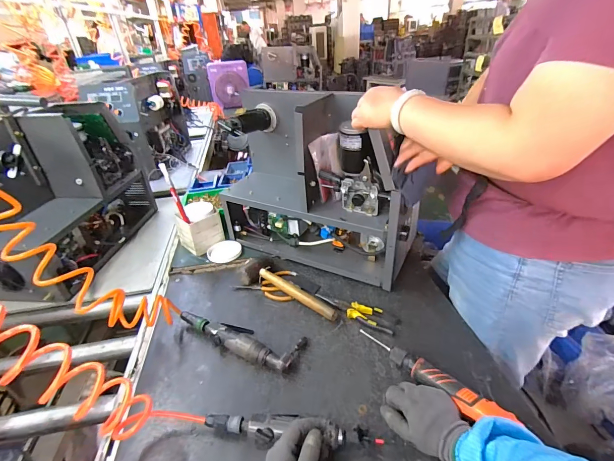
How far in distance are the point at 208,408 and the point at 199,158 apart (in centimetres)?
147.0

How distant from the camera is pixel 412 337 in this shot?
2.233 ft

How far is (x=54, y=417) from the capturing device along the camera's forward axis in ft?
2.054

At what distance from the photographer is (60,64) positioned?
179.7 cm

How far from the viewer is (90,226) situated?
1094 mm

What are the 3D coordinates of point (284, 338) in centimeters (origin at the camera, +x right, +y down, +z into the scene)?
(-4.9, 23.7, 70.1)

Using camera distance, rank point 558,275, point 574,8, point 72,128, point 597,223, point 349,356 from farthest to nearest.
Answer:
point 72,128 → point 349,356 → point 558,275 → point 597,223 → point 574,8

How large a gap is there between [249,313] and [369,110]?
52.9cm

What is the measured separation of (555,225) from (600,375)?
0.850 m

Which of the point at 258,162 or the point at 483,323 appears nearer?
the point at 483,323

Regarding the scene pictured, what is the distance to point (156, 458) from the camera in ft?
1.697

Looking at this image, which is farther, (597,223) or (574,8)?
(597,223)

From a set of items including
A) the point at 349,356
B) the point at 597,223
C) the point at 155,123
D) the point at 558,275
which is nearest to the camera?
the point at 597,223

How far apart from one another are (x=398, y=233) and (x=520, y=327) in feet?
0.947

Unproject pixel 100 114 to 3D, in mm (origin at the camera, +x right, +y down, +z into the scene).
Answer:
(-657, -369, 1009)

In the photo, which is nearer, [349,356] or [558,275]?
[558,275]

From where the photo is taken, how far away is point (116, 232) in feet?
3.449

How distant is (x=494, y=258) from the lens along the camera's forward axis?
1.962 feet

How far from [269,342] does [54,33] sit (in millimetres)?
2613

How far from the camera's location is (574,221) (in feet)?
1.612

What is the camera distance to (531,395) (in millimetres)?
1137

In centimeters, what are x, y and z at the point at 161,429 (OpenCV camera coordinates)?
(-25.5, 34.7, 55.5)

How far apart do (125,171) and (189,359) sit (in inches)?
30.85
